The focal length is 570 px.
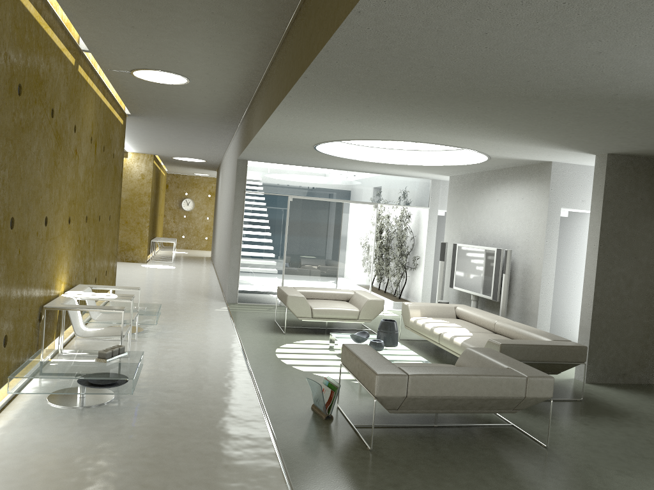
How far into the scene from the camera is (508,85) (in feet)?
13.0

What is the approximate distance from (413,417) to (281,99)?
3.06m

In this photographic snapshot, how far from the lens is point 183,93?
796cm

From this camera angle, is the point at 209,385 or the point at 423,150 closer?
the point at 209,385

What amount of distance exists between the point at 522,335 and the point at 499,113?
113 inches

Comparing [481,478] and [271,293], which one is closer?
[481,478]

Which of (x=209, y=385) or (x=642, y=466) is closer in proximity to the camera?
(x=642, y=466)

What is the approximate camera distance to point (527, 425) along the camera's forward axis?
4.98m

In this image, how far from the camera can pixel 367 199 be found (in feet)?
36.6

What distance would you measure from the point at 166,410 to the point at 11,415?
1130mm

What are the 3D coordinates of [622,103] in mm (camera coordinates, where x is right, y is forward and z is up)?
(2206, 4231, 1057)

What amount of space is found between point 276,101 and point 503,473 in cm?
375

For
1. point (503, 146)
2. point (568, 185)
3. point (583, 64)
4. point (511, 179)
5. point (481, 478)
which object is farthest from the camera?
point (511, 179)

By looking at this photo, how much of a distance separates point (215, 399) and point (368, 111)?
9.71ft

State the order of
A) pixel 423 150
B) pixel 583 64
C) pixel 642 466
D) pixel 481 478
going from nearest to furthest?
pixel 583 64, pixel 481 478, pixel 642 466, pixel 423 150

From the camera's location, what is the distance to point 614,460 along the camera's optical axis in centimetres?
433

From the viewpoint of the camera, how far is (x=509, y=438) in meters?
4.64

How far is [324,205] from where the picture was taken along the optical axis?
35.9 ft

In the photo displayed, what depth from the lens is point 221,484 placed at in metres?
3.45

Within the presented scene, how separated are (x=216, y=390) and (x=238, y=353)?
150cm

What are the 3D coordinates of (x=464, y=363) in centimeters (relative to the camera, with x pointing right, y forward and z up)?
(126, 520, -109)

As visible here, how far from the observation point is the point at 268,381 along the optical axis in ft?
18.7

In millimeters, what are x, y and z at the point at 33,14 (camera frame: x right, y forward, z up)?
(-2300, 4440, 1805)
